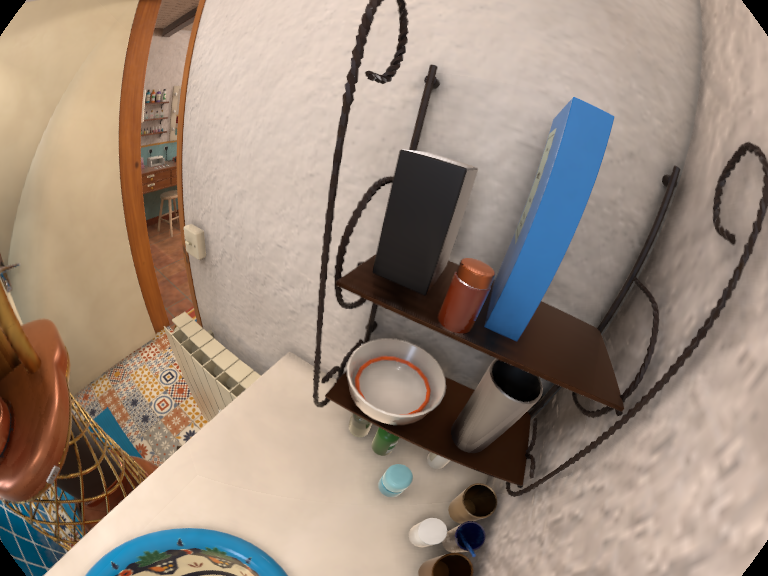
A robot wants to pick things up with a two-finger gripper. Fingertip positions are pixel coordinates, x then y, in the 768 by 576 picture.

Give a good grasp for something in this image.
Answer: [[418, 516], [433, 550]]

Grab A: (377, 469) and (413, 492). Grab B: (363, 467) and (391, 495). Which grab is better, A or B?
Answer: A

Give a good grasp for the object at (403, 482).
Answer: [[379, 469], [410, 492]]

